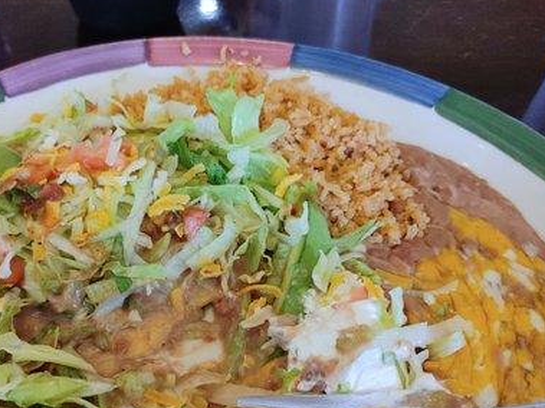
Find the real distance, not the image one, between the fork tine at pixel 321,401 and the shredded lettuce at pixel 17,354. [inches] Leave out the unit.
3.8
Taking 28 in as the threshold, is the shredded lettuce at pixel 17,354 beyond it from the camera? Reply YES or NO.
NO
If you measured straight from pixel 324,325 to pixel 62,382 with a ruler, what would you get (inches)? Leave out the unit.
3.4
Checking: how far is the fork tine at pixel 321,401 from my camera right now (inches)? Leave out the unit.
13.1
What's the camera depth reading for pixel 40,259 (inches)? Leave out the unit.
14.0
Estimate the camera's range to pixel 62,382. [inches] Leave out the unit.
13.3
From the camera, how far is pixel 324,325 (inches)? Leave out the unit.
13.6
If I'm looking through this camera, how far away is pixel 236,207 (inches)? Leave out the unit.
15.1
